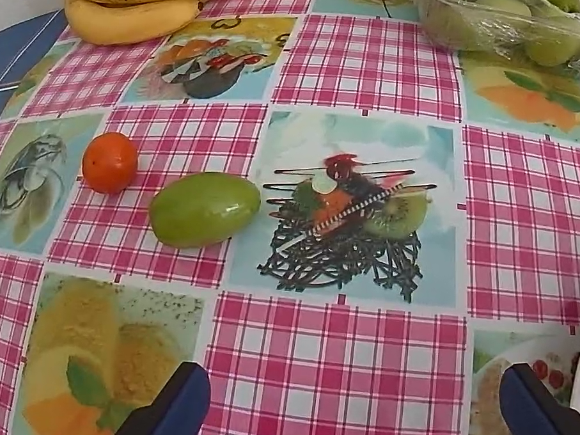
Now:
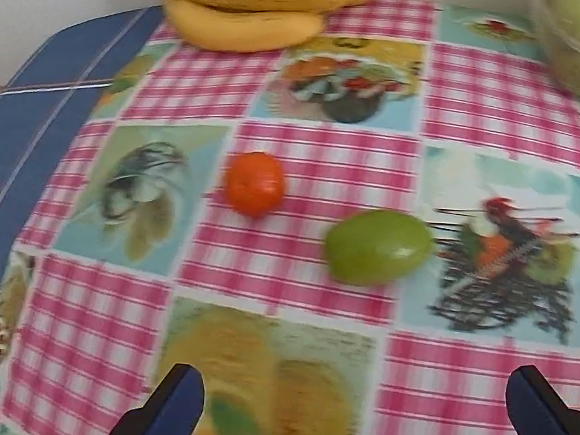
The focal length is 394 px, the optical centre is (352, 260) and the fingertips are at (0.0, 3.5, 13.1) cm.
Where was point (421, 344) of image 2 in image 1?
[249, 304]
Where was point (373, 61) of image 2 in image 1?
[242, 38]
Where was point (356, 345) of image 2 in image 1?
[187, 307]
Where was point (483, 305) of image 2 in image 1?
[315, 263]
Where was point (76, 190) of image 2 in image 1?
out of view
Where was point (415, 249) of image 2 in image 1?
[233, 208]
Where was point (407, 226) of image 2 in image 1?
[225, 186]
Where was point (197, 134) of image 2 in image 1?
[77, 123]
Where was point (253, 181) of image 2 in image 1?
[103, 158]
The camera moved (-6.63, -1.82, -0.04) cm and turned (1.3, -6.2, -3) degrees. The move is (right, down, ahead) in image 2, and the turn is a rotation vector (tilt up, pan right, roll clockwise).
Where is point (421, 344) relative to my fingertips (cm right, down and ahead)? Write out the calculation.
Match in image 1: (249, 304)
Lens distortion: small
With the camera's turn undone = (249, 304) rotated by (-1.3, 6.2, 3) degrees = (291, 308)
Shift in x = 291 − 421 = -130 px
Pixels from centre = 291 − 352 = -61 px
Depth = (focal length × move right − pixels from centre × move ahead) / shift = (394 × (-6.63) − (-61) × (-0.04)) / (-130) = (-2612.22 − 2.44) / (-130) = -2614.66 / (-130) = 20.1 cm
Right of the camera = (x − centre x) × depth / focal length = (421 − 352) × 20.1 / 394 = 3.5 cm
Down from the camera = (y − centre y) × depth / focal length = (344 − 260) × 20.1 / 394 = 4.3 cm
From the fingertips = (right, down, depth) − fingertips = (3.5, 4.3, 20.1) − (0.0, 3.5, 13.1) = (3.5, 0.8, 7.0) cm
Would the fingertips close on that exact spot? no
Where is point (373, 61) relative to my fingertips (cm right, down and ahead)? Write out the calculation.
Match in image 1: (242, 38)
Lens distortion: too large to triangulate
Depth ≈ 28.6 cm
Right of the camera ≈ 1.6 cm
Down from the camera ≈ -15.9 cm
From the fingertips = (right, down, depth) − fingertips = (1.6, -15.9, 28.6) − (0.0, 3.5, 13.1) = (1.6, -19.4, 15.5) cm
Would the fingertips close on that exact spot? no
